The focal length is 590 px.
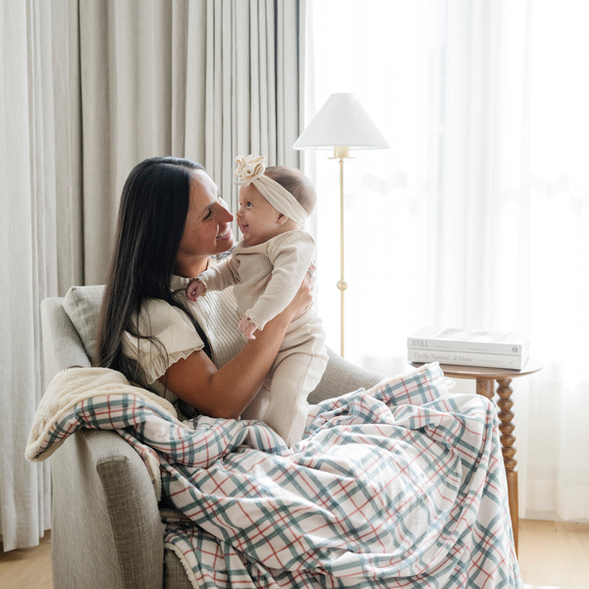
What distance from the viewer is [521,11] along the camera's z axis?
7.02ft

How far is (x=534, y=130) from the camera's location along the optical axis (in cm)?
220

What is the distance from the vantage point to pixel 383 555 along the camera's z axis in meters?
0.97

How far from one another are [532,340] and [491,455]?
116 cm

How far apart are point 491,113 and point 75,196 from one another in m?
1.68

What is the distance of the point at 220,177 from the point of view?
2326mm

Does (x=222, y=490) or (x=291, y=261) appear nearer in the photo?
(x=222, y=490)

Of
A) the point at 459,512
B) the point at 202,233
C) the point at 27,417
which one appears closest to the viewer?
the point at 459,512

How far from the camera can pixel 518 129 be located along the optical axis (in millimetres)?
2191

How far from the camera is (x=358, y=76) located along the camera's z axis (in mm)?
2285

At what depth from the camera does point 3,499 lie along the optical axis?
1958 mm

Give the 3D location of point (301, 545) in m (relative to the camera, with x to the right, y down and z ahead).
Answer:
(0.01, 0.40, 0.95)

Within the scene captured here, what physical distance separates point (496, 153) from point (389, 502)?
1.58m

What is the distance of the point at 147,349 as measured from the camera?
1221 millimetres

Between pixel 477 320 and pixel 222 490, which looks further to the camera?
pixel 477 320

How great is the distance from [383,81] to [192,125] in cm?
76

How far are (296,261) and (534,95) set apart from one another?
4.55ft

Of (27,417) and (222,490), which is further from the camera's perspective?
(27,417)

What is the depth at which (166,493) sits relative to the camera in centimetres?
105

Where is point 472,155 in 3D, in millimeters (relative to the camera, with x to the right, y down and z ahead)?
(676, -527, 2230)

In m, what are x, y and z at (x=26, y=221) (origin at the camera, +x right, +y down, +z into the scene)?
(-0.89, -0.24, 1.97)

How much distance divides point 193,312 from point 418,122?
1.34 m

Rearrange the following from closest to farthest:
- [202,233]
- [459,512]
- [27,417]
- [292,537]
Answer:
[292,537]
[459,512]
[202,233]
[27,417]
